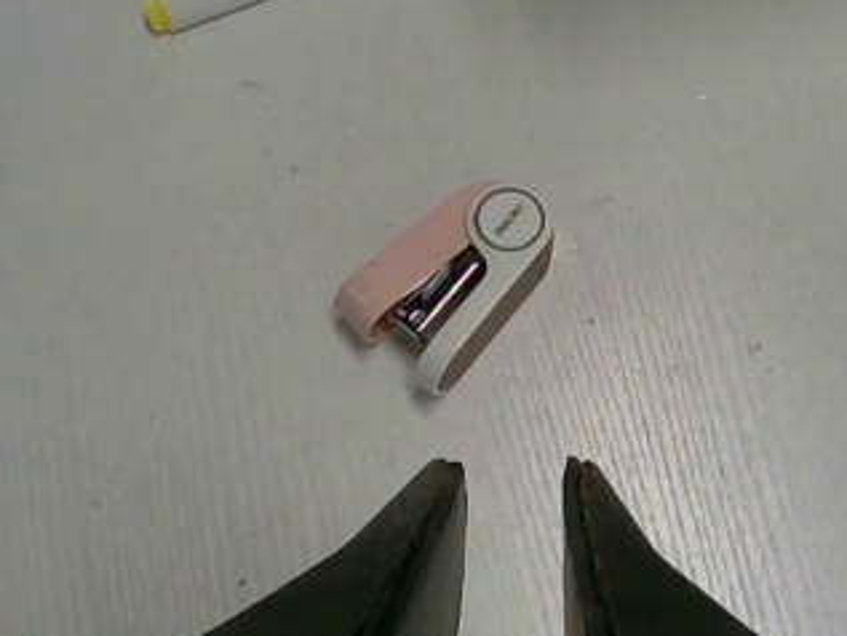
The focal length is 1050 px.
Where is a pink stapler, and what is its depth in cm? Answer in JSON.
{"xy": [444, 287], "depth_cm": 31.1}
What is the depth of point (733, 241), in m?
0.346
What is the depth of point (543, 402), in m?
0.326
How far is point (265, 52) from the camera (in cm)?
35.3
